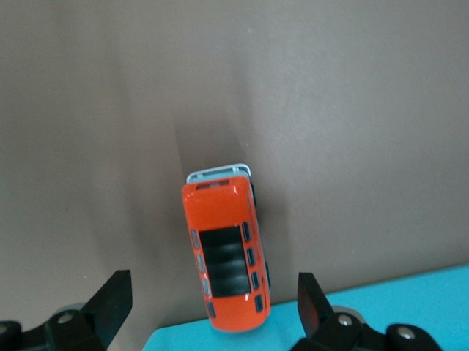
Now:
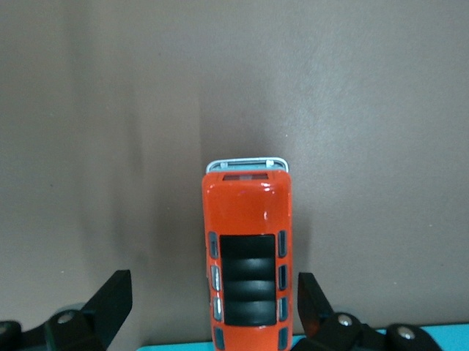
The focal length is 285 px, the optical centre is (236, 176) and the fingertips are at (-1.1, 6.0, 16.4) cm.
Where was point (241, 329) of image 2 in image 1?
[225, 299]
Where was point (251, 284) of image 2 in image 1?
[228, 264]
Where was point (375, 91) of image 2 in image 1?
[313, 100]
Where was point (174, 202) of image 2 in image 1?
[166, 209]
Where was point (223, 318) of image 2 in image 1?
[210, 293]
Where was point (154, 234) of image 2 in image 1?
[154, 236]
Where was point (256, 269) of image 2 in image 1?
[229, 253]
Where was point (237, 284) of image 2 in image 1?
[218, 265]
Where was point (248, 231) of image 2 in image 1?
[219, 226]
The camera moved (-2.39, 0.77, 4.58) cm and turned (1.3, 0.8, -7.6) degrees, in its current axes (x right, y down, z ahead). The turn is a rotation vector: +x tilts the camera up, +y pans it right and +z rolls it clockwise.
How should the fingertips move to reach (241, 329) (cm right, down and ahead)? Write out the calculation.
Match in image 1: (225, 299)
Lens distortion: small
Corrected for the turn = (225, 299) rotated by (-1.3, -0.8, 7.6) degrees = (204, 304)
Parallax in x = 204 - 241 = -37 px
Pixels from centre = 204 - 236 = -32 px
Depth = (focal length * move right - pixels from centre * move ahead) / parallax = (285 * (-2.39) - (-32) * 4.58) / (-37) = (-681.15 - (-146.56)) / (-37) = -534.59 / (-37) = 14.4 cm
Right of the camera = (x - centre x) * depth / focal length = (241 - 236) * 14.4 / 285 = 0.3 cm
Down from the camera = (y - centre y) * depth / focal length = (329 - 176) * 14.4 / 285 = 7.7 cm
From the fingertips = (right, down, depth) - fingertips = (0.3, 7.7, 14.4) - (-1.1, 6.0, 16.4) = (1.4, 1.7, -2.0) cm
Would the fingertips close on that exact spot? maybe
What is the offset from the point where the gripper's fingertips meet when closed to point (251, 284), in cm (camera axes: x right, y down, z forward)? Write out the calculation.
Match in image 1: (228, 264)
Lens distortion: small
Corrected for the turn = (228, 264) rotated by (-1.3, -0.8, 7.6) degrees = (212, 269)
Parallax in x = 212 - 251 = -39 px
Pixels from centre = 212 - 236 = -24 px
Depth = (focal length * move right - pixels from centre * move ahead) / parallax = (285 * (-2.39) - (-24) * 4.58) / (-39) = (-681.15 - (-109.92)) / (-39) = -571.23 / (-39) = 14.6 cm
Right of the camera = (x - centre x) * depth / focal length = (251 - 236) * 14.6 / 285 = 0.8 cm
Down from the camera = (y - centre y) * depth / focal length = (284 - 176) * 14.6 / 285 = 5.5 cm
From the fingertips = (right, down, depth) - fingertips = (0.8, 5.5, 14.6) - (-1.1, 6.0, 16.4) = (1.9, -0.5, -1.8) cm
Would the fingertips close on that exact spot? yes
